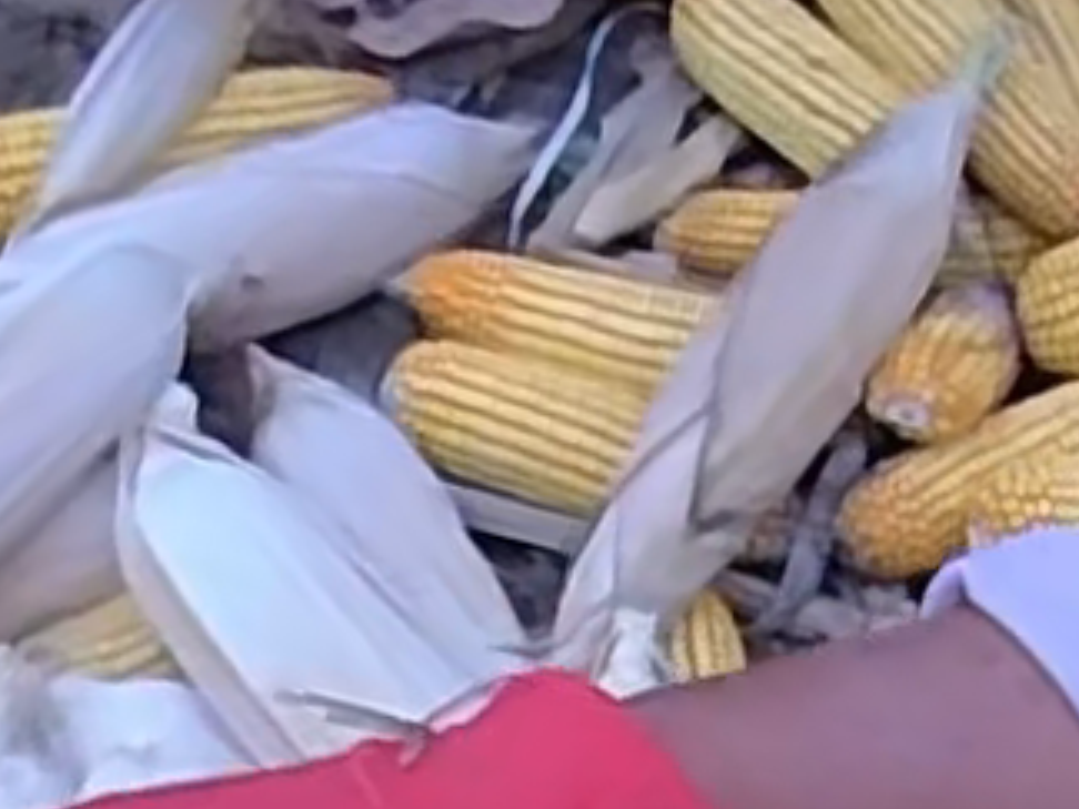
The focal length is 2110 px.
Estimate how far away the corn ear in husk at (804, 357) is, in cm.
83.5
